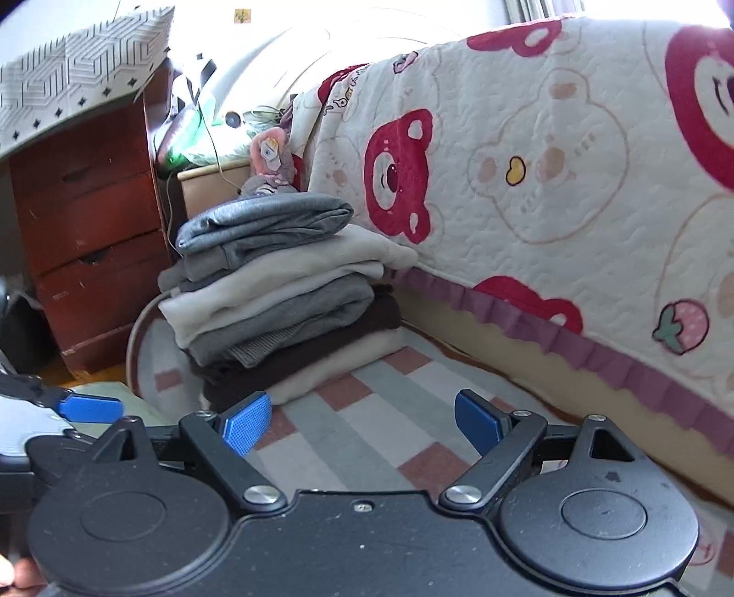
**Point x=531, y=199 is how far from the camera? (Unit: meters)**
Roughly 0.386 m.

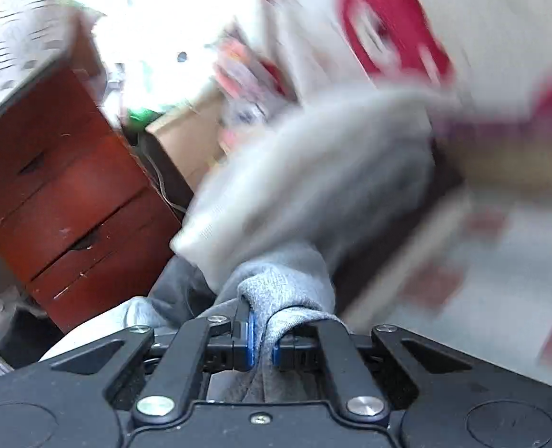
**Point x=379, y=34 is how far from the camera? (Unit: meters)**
Roughly 0.515 m.

